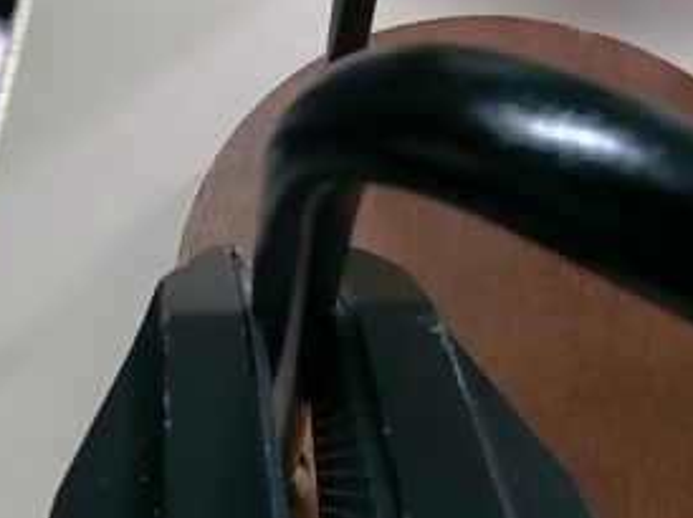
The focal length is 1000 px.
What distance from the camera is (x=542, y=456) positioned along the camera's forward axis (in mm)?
73

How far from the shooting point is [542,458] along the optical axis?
0.07m

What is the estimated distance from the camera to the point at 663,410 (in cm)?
16.7

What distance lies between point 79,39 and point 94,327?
60 mm

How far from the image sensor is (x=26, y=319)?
0.17 meters

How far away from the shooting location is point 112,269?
175 mm

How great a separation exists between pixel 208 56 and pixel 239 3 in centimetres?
1.4

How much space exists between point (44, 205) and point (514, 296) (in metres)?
0.08

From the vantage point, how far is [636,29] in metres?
0.20

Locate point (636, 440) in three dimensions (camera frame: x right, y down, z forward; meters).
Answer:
(0.043, 0.027, 0.165)

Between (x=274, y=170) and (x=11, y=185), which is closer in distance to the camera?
(x=274, y=170)

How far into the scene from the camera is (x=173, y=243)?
0.18 metres

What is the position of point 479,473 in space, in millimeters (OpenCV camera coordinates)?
(8, 14, 69)

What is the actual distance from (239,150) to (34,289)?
0.04 metres

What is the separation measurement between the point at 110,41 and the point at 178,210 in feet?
0.13

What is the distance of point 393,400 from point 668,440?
105 mm

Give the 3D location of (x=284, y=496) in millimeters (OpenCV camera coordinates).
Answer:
(-4, 15, 66)

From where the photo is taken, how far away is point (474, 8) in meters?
0.20

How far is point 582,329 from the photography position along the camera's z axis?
0.17m
